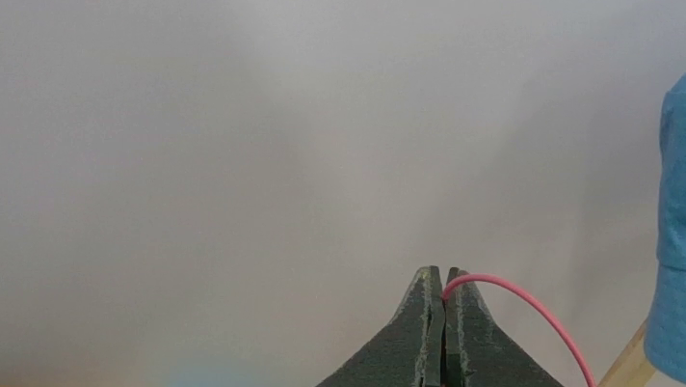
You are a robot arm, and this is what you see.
How far does the camera sit from the point at (455, 345)? 9.4 centimetres
Quick one: the point at (277, 317) nearer the lens than the point at (398, 165)? Answer yes or no. no
The point at (183, 125) to the point at (398, 165), how far? 15.6 centimetres
The point at (68, 206) — depth? 52.8 centimetres
Less than 37 centimetres from the camera: is that where the point at (183, 125) is? Answer yes or no. no
The point at (493, 85) is how far from the camera? 42.3 centimetres
What distance separates the point at (501, 260) from the camera? 51.9 centimetres
